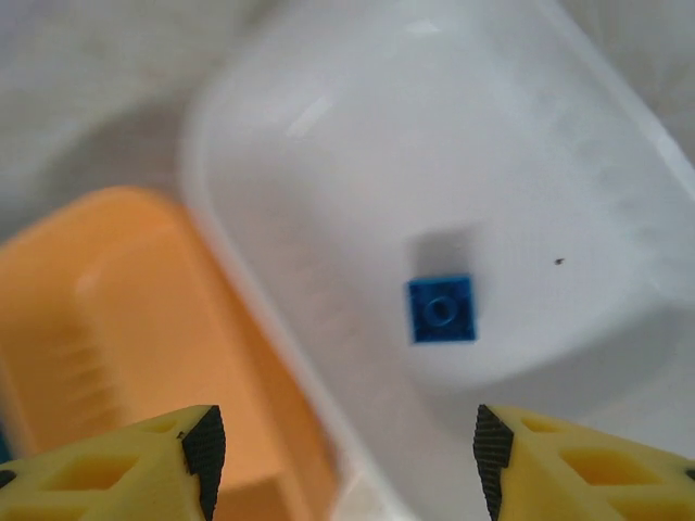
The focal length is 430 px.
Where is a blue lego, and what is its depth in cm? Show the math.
Pixel: (442, 309)
Endpoints: (439, 277), (444, 341)
Apparent span = sqrt((444 - 439)^2 + (341 - 277)^2) = 64 px
Physical span: about 3.2 cm
Depth = focal length * physical span / apparent span = 430 * 3.2 / 64 = 21.5 cm
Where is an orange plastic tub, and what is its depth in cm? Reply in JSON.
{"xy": [126, 330], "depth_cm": 29.9}
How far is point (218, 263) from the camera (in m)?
0.202
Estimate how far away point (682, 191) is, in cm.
18.9
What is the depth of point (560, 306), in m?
0.213
